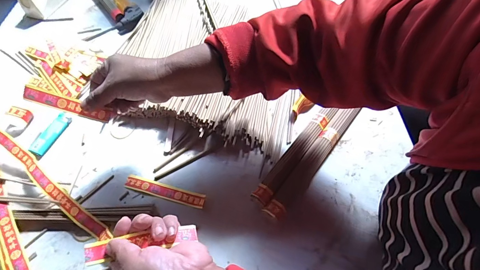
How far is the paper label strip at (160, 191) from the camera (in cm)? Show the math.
Opposite edges: (126, 180), (204, 202)
True size ≈ 11.7 cm
Size in pixels = √((204 - 126)² + (202 - 180)²) = 81 px
Focal length ≈ 270 px
Distance = focal length × true size / size in pixels = 270 × 11.7 / 81 = 39.0 cm
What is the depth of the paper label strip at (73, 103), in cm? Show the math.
Opposite edges: (23, 90), (111, 117)
True size ≈ 11.3 cm
Size in pixels = √((111 - 23)² + (117 - 90)²) = 92 px
Distance = focal length × true size / size in pixels = 270 × 11.3 / 92 = 33.2 cm
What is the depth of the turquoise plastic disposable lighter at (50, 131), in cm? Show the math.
Opposite edges: (66, 114), (33, 153)
True size ≈ 8.4 cm
Size in pixels = √((66 - 33)² + (153 - 114)²) = 51 px
Distance = focal length × true size / size in pixels = 270 × 8.4 / 51 = 44.5 cm
